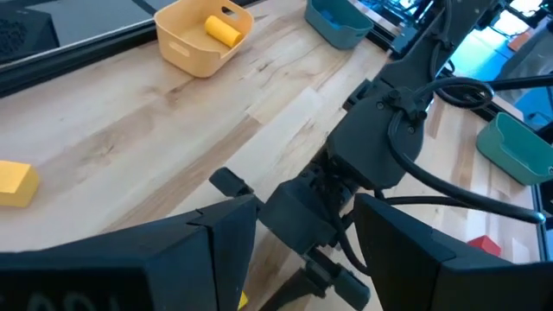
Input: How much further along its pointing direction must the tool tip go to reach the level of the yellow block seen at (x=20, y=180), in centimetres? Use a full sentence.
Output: In the pointing direction, the distance still to close between the jaws and the yellow block seen at (x=20, y=180) is 12.1 cm.
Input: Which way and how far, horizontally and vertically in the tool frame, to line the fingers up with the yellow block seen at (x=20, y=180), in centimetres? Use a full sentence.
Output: To center the yellow block seen at (x=20, y=180) on the tool axis, the gripper moves 23.5 cm left and 4.4 cm down.
